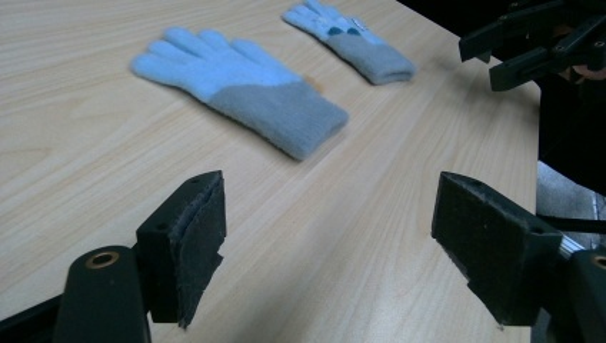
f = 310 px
Operator: Depth reading at pixel (353, 96)? Answer in millimetres. A rough figure will do. Digits only.
Robot: 243
Operator: Any idea how far pixel (353, 96) is from pixel (206, 186)? Answer in millimetres. A rough figure will do. Digits only.
Robot: 183
Operator: If I drew a straight line from pixel (247, 227) to pixel (528, 219), how long would it be? Answer in millimetres. A rough figure will do. Digits only.
Robot: 109
Operator: I'm trying to tell which is farther from the camera, pixel (398, 126) or pixel (55, 227).
Robot: pixel (398, 126)
